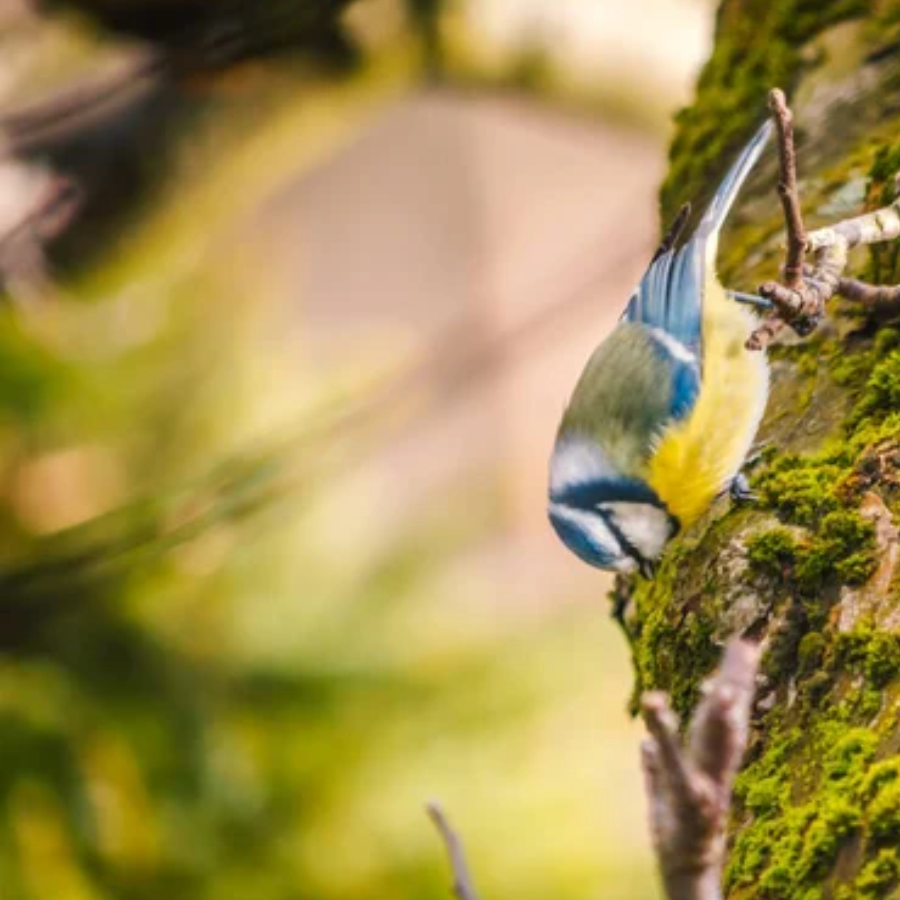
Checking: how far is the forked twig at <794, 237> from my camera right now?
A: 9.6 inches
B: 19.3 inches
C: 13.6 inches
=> B
